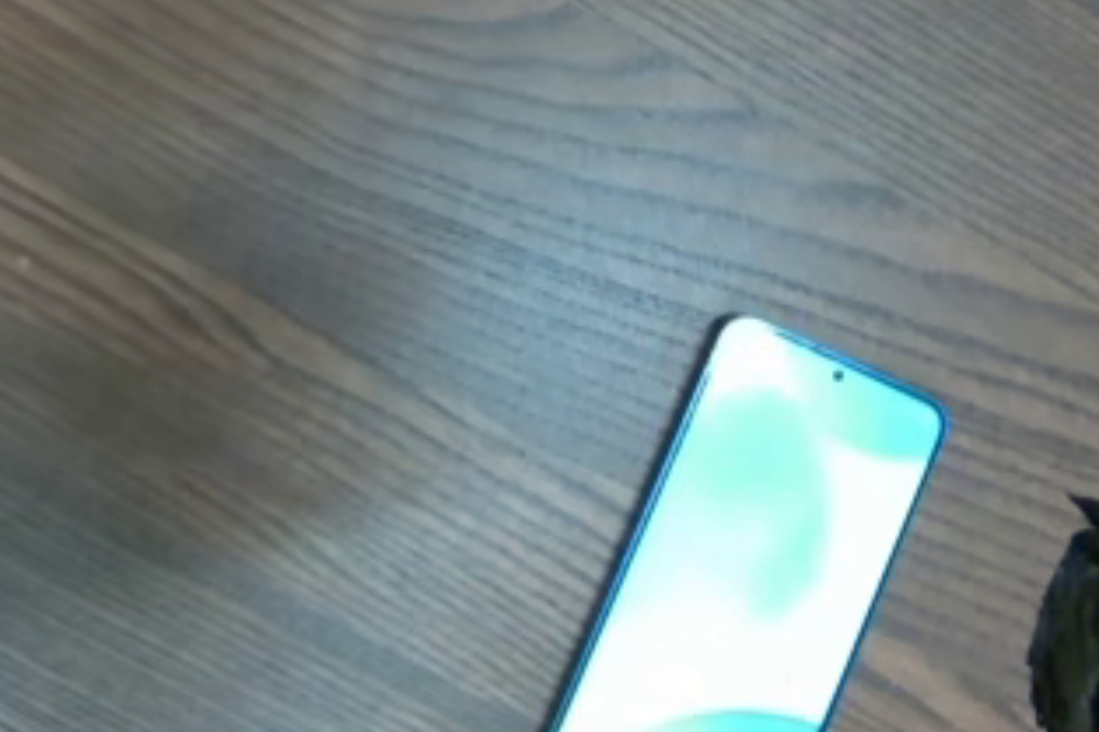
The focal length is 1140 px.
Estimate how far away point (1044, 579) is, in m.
0.347
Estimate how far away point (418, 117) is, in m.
0.336
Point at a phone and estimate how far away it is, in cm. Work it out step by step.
Position in the image: (789, 481)
Edge pixels: (620, 559), (852, 658)
Apparent size = √((852 - 620)² + (658 - 559)²) = 252 px
Actual size ≈ 7.6 cm
Depth = focal length · actual size / apparent size = 1140 · 7.6 / 252 = 34.4 cm
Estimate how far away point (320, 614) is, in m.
0.327
